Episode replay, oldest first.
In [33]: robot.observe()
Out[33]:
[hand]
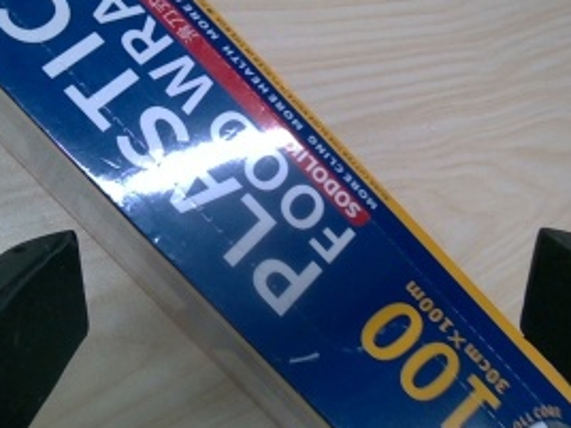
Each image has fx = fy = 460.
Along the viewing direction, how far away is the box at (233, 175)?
9.5 cm

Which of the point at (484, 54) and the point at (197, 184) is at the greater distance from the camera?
the point at (484, 54)

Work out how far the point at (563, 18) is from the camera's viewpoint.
25.5 cm

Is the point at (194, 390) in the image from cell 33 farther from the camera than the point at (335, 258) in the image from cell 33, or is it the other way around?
the point at (194, 390) in the image from cell 33

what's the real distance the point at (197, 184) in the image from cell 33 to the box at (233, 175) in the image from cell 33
0.8 cm

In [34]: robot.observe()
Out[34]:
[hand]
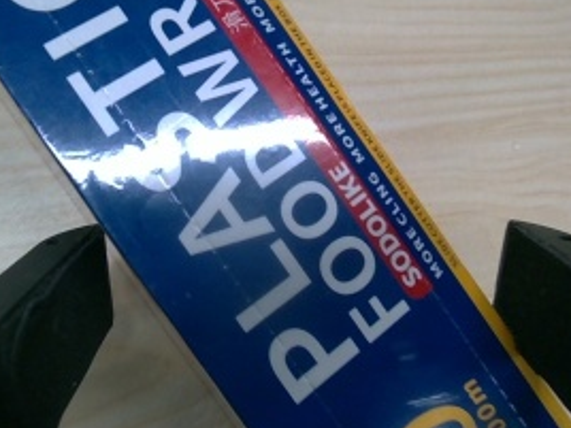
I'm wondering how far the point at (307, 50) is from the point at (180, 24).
2.2 cm

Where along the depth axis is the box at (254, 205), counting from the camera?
7.4 cm

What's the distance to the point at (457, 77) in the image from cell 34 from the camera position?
16.7 cm

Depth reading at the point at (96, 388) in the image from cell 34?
11.1 cm

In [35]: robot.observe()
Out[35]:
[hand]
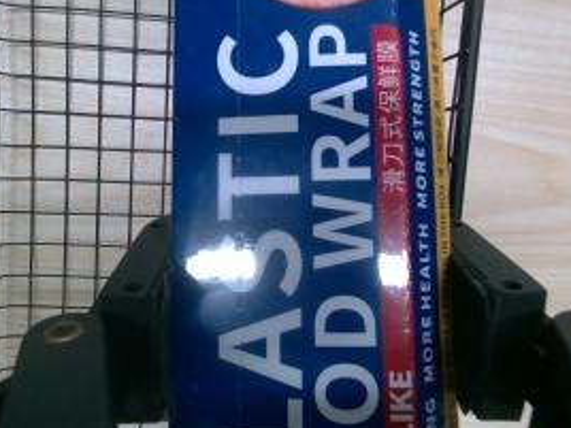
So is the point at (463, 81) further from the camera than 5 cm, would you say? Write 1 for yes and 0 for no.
1

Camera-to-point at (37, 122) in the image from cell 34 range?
6.7 cm

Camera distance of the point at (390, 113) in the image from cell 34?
15.5 cm

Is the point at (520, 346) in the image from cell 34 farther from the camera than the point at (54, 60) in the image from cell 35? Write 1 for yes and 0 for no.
0

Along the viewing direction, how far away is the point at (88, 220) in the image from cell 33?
11.9 cm

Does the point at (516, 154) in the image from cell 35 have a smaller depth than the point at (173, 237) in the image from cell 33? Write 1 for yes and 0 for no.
0

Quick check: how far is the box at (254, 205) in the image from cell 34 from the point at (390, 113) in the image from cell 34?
9.5 cm

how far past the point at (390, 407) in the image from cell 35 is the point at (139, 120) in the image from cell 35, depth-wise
11.0 cm

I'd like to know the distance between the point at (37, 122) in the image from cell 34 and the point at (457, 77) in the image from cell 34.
14.4 cm

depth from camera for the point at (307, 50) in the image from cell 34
8.1 cm

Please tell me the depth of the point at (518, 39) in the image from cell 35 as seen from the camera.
19.8 cm

